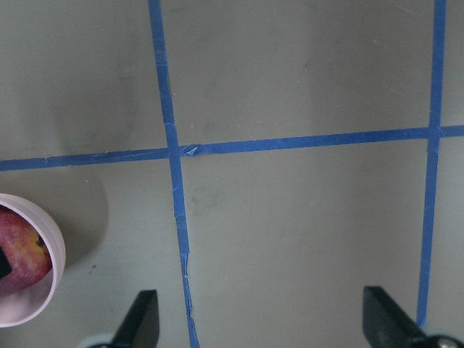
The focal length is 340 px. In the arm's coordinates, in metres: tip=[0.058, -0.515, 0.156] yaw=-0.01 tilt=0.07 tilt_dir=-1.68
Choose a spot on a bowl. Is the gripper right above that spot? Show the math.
Bowl: pixel (23, 304)
Where the gripper would land: (248, 206)
Error right in the image ≈ -0.204 m
Error up in the image ≈ -0.077 m
Image right, in the arm's axes = (cos(yaw), sin(yaw)) = (cos(-0.01), sin(-0.01)) = (1.000, -0.010)
Image up, in the arm's axes = (-sin(yaw), cos(yaw)) = (0.010, 1.000)
Move = error right · image right + error up · image up = -0.204 · (1.000, -0.010) + (-0.077) · (0.010, 1.000) = (-0.205, -0.075) m
Target = tip + move = (0.058, -0.515) + (-0.205, -0.075) = (-0.147, -0.590) m
Distance to move = √((-0.205)² + (-0.075)²) = 0.218 m
Lined up (within 0.02 m)? 0.218 ≥ 0.02, so no
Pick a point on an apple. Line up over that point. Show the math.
Apple: pixel (25, 257)
Where the gripper would land: (248, 206)
Error right in the image ≈ -0.181 m
Error up in the image ≈ -0.022 m
Image right, in the arm's axes = (cos(yaw), sin(yaw)) = (cos(-0.01), sin(-0.01)) = (1.000, -0.010)
Image up, in the arm's axes = (-sin(yaw), cos(yaw)) = (0.010, 1.000)
Move = error right · image right + error up · image up = -0.181 · (1.000, -0.010) + (-0.022) · (0.010, 1.000) = (-0.181, -0.020) m
Target = tip + move = (0.058, -0.515) + (-0.181, -0.020) = (-0.123, -0.535) m
Distance to move = √((-0.181)² + (-0.020)²) = 0.182 m
Lined up before moving (within 0.02 m)? 0.182 ≥ 0.02, so no
